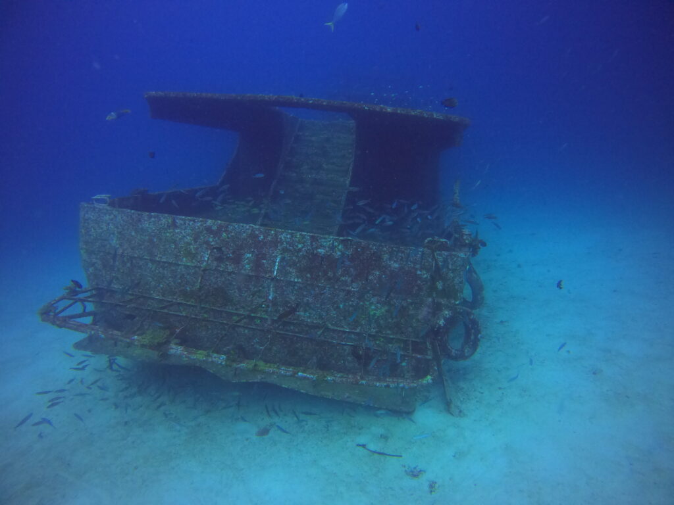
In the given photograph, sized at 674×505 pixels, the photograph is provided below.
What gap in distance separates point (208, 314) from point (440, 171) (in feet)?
26.0

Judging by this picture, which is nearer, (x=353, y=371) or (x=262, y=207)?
(x=353, y=371)

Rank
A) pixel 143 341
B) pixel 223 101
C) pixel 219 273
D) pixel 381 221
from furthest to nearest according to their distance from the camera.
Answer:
pixel 381 221
pixel 223 101
pixel 219 273
pixel 143 341

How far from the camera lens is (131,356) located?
4793mm

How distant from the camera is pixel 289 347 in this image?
4863 mm

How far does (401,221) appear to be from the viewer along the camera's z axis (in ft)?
25.4

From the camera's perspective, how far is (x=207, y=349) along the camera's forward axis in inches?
190

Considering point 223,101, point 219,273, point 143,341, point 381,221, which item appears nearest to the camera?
point 143,341

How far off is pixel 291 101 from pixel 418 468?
22.5ft

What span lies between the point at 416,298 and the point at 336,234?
2.39 meters

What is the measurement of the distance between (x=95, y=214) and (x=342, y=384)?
5.63 metres

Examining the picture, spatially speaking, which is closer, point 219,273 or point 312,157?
point 219,273

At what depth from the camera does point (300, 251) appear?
486 cm

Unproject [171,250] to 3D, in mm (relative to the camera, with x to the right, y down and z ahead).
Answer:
(-3041, -42, 5223)

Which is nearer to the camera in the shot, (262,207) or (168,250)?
(168,250)

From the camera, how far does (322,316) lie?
16.1 ft

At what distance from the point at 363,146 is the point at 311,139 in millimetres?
2508

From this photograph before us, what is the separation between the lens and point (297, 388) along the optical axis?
4.38m

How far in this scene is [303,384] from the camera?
4.41 metres

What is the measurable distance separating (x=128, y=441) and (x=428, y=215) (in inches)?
316

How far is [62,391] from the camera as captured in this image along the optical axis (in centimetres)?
619

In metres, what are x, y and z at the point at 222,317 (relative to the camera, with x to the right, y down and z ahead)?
(-2.03, 1.16, 5.04)

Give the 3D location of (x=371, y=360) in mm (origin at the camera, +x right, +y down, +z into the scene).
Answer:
(573, 1796, 4715)
